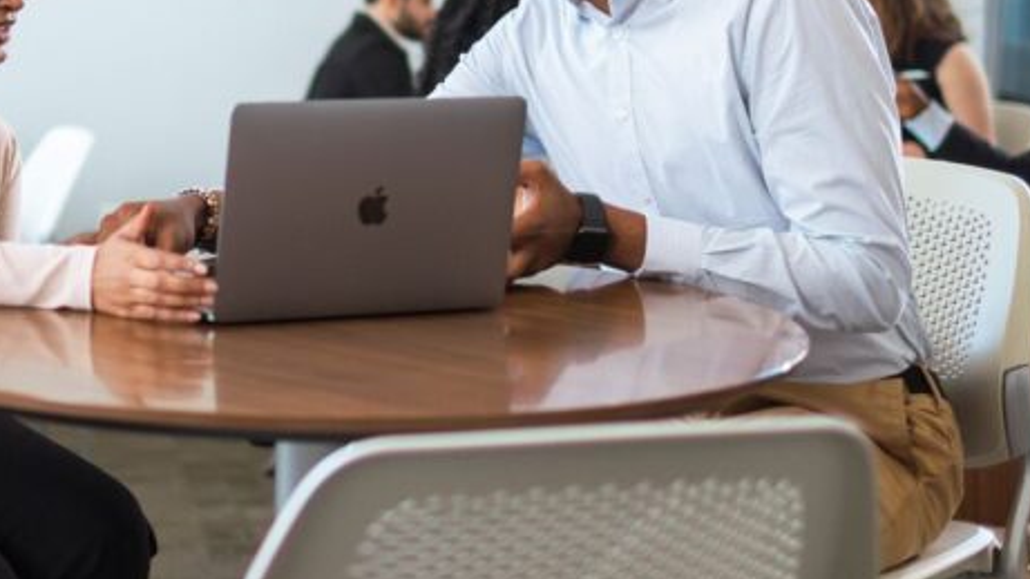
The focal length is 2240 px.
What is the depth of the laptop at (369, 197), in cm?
228.1
